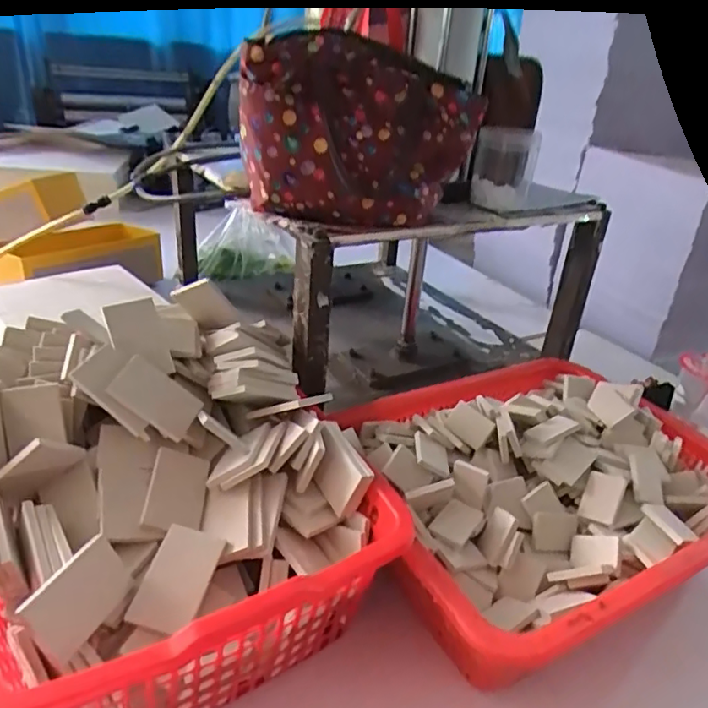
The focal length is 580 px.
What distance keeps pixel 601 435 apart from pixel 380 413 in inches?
11.04

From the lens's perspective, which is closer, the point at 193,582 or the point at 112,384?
the point at 193,582

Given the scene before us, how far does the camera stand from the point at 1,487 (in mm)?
541

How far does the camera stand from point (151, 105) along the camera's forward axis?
2395 millimetres

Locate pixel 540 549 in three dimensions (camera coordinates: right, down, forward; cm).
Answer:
(19.8, 20.8, 61.6)

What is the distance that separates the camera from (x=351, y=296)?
1175mm

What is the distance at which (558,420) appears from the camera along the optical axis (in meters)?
0.694

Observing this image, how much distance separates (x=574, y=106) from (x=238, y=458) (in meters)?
0.996

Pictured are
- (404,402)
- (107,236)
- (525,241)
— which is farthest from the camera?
(525,241)

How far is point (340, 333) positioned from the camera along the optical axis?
1042 millimetres

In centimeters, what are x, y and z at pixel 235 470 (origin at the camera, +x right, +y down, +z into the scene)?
(-11.6, 11.4, 56.7)

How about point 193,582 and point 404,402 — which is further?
point 404,402

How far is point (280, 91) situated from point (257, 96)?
2.5cm

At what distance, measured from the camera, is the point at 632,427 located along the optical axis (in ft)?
2.397

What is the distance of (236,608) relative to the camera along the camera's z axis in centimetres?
41.4

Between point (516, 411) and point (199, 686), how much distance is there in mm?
449

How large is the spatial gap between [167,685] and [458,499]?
326 millimetres

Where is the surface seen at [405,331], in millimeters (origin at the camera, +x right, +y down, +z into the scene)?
(82, -36, 927)

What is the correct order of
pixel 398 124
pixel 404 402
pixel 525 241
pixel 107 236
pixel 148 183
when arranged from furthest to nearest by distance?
pixel 525 241
pixel 107 236
pixel 148 183
pixel 404 402
pixel 398 124

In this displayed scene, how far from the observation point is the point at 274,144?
632mm

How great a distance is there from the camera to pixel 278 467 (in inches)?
23.19

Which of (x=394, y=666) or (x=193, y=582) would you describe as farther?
(x=394, y=666)

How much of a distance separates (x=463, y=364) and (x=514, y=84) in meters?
0.420
